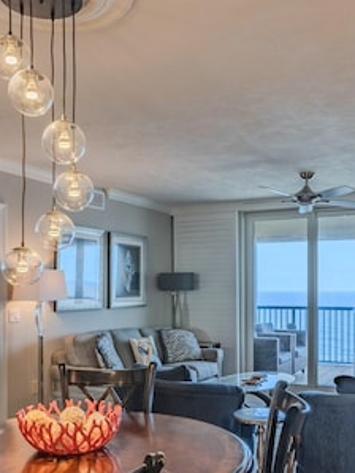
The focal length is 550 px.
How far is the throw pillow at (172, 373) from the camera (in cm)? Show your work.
Edges: (155, 373), (193, 373)
Actual size ≈ 26.3 cm
Apparent size = 193 − 155 = 38 px
Distance from the camera = focal length × actual size / apparent size = 550 × 26.3 / 38 = 380.7 cm
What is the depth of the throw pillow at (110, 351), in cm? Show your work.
Edges: (100, 333), (115, 369)
Actual size ≈ 38.9 cm
Apparent size = √((115 − 100)² + (369 − 333)²) = 39 px
Distance from the camera = focal length × actual size / apparent size = 550 × 38.9 / 39 = 548.6 cm
